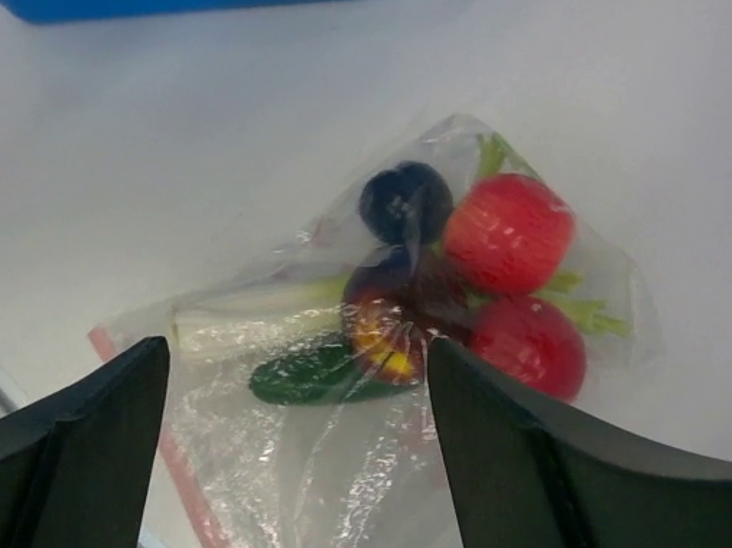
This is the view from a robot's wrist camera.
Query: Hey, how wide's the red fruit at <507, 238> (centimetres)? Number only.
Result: 7.0
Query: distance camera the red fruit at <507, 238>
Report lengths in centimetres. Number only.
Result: 33.4
